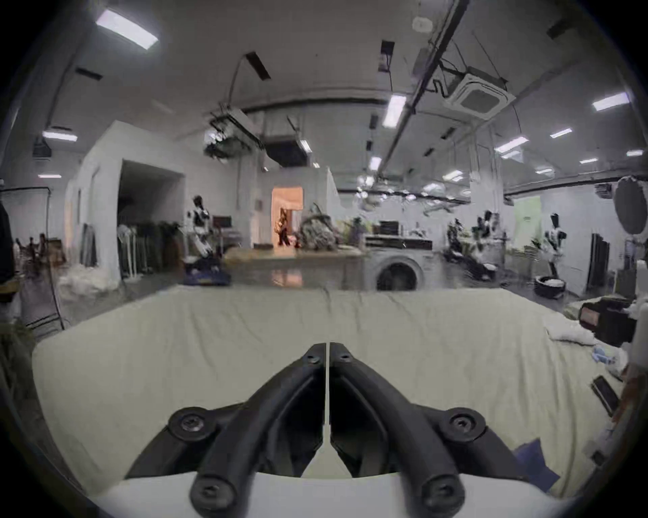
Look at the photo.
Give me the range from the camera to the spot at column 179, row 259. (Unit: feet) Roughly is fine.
13
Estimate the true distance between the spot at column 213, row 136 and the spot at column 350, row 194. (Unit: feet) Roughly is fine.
19
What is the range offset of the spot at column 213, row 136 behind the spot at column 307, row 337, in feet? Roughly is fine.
13
